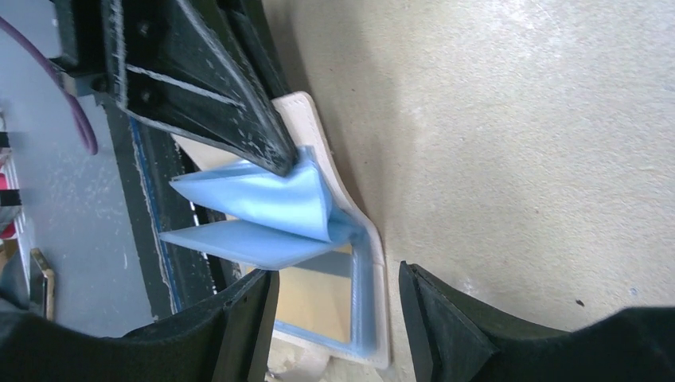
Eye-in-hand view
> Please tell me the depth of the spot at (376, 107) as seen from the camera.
18 cm
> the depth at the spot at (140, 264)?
34 cm
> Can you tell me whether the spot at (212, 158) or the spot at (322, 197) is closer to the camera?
the spot at (322, 197)
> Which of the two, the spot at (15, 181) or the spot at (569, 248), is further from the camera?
the spot at (15, 181)
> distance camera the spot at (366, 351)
19 cm
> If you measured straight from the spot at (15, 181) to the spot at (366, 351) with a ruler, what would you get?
75 cm
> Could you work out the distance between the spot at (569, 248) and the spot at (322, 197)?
10 cm
